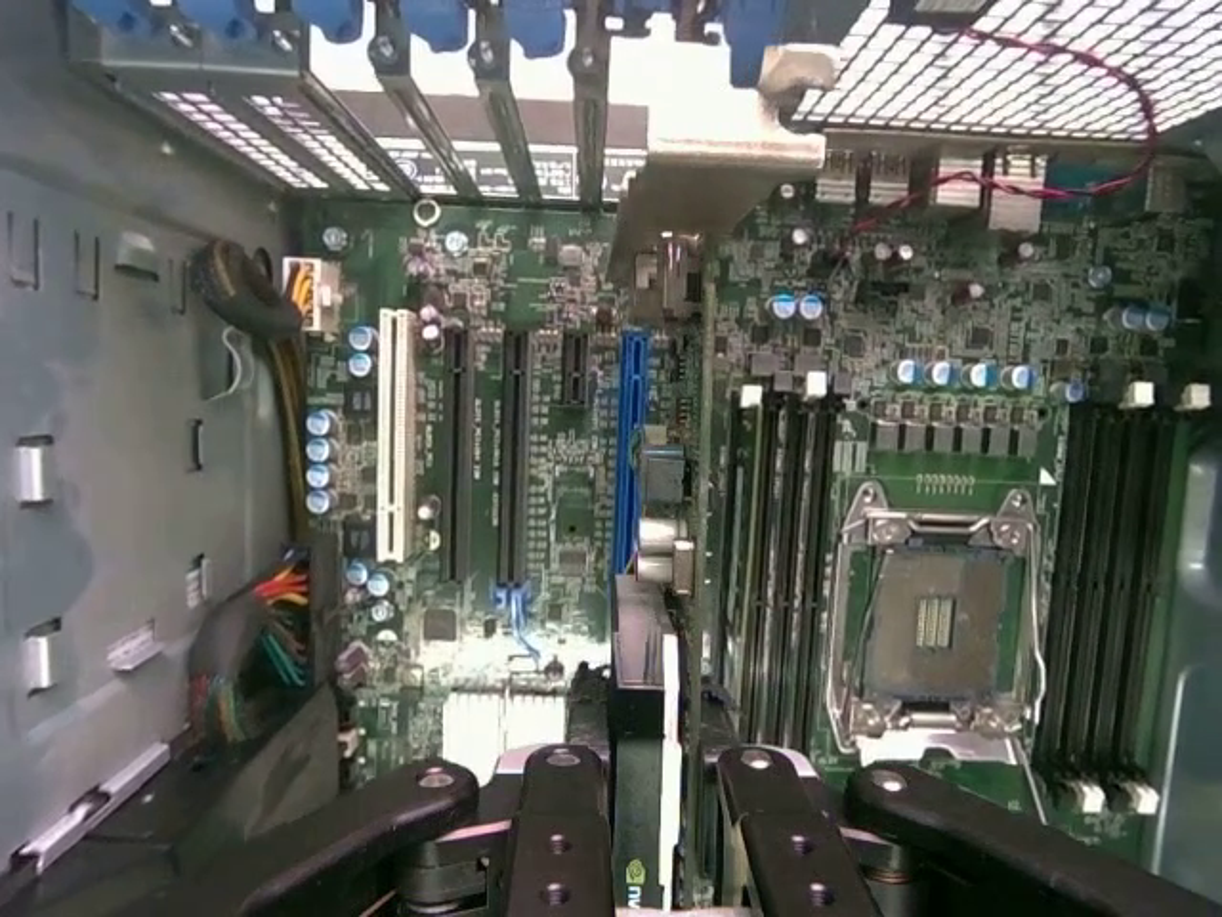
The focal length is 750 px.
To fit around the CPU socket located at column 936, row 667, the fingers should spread 79 millimeters.
